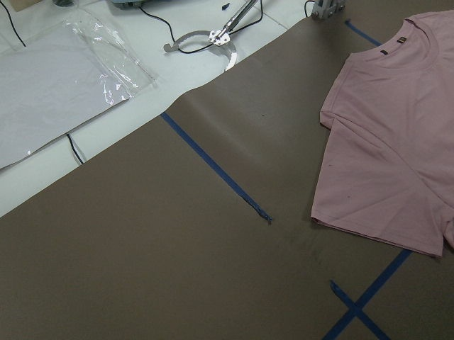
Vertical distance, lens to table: 43cm
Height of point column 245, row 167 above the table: 0cm
